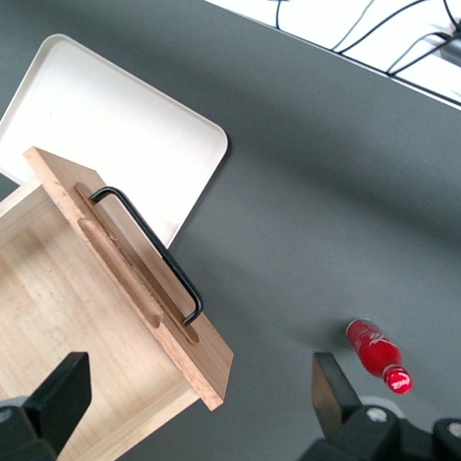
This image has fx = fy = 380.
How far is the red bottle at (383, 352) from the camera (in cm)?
51.4
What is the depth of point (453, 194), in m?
0.603
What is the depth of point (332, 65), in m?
0.621
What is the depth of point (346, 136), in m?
0.620
